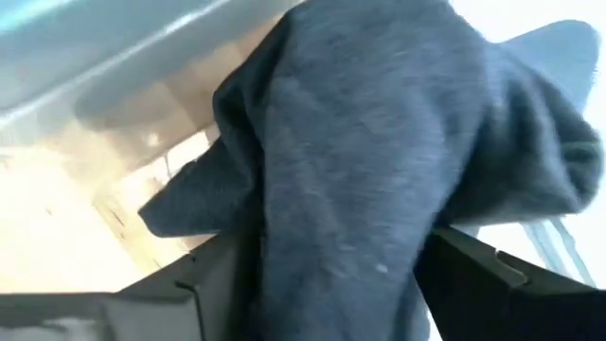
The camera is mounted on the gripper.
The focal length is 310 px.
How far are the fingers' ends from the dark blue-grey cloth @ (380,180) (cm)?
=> 3.9 centimetres.
